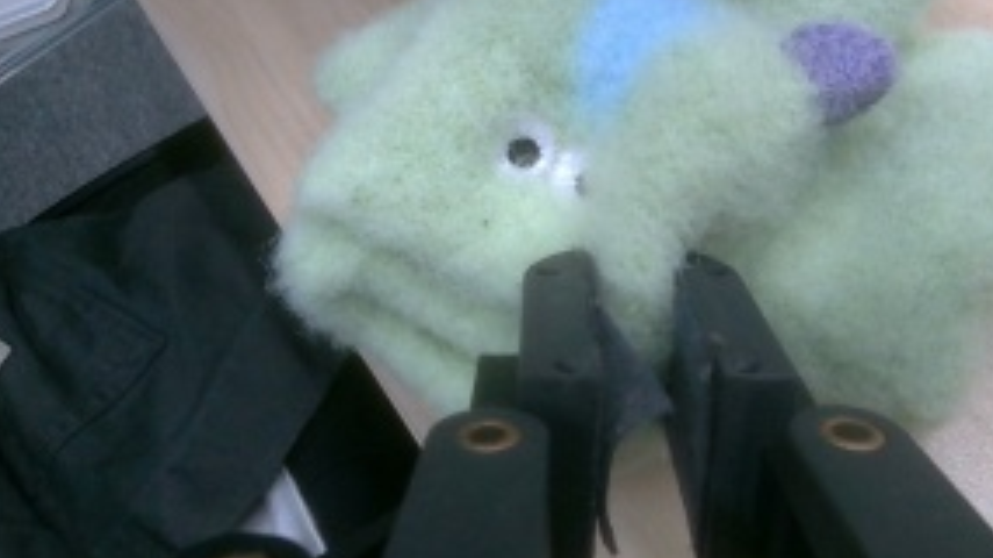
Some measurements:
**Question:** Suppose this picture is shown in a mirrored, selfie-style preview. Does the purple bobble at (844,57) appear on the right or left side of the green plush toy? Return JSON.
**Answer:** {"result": "left"}

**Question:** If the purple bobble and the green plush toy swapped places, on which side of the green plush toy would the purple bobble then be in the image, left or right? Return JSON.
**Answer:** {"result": "left"}

